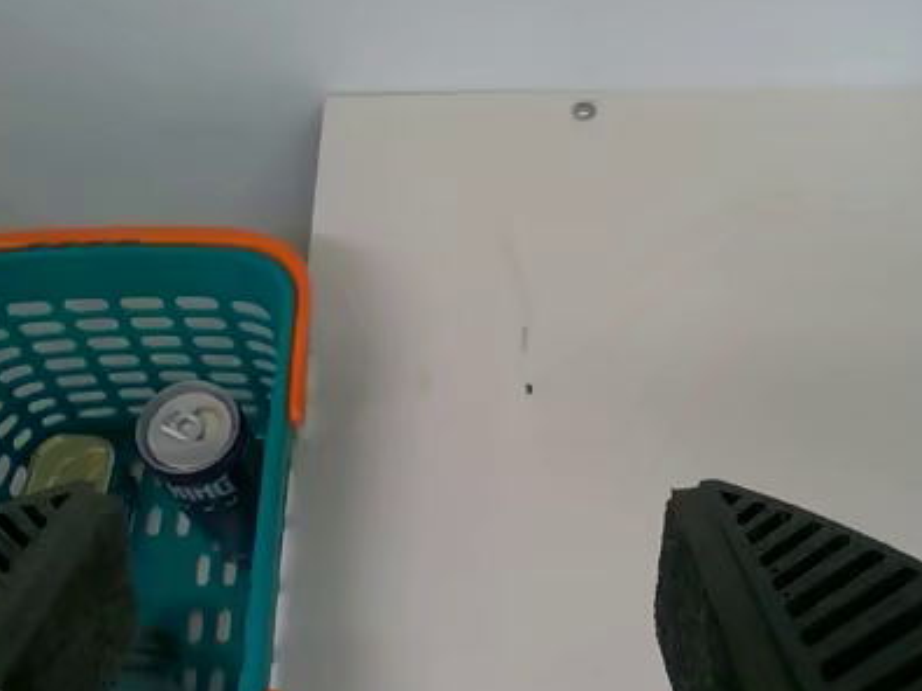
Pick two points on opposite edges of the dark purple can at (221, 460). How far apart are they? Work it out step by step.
Physical size ~ 5.3 cm
Edges: (174, 497), (252, 438)
Size in the image = sqrt((252 - 174)**2 + (497 - 438)**2) = 98 px
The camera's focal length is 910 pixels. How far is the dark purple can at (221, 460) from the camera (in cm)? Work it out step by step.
Depth = focal length * physical size / size in the image = 910 * 5.3 / 98 = 49.2 cm
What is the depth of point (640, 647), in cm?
43.4
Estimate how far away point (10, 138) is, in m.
0.628
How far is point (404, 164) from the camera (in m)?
0.570
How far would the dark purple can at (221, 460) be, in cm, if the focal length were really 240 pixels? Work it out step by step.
Depth = focal length * physical size / size in the image = 240 * 5.3 / 98 = 13.0 cm
